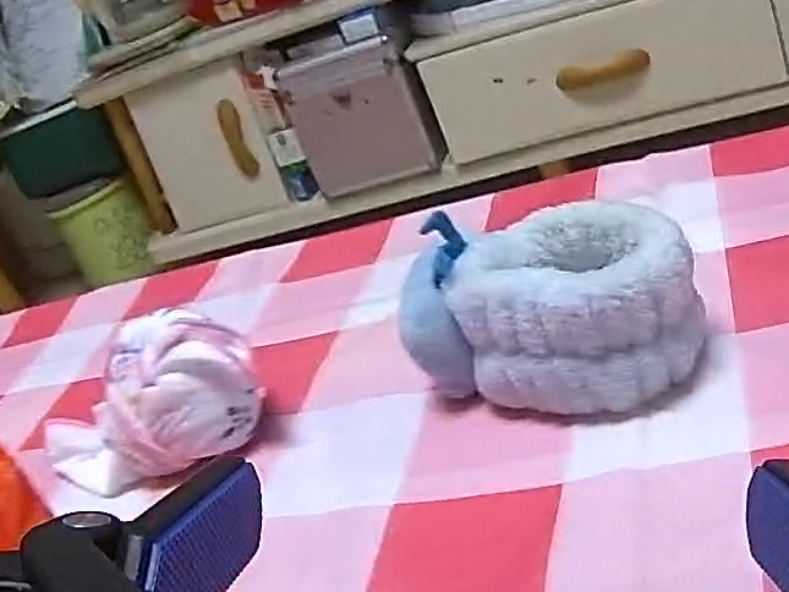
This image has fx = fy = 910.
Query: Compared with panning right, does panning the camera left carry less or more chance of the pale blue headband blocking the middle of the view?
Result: Less.
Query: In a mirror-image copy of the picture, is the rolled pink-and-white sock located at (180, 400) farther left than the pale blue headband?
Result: No.
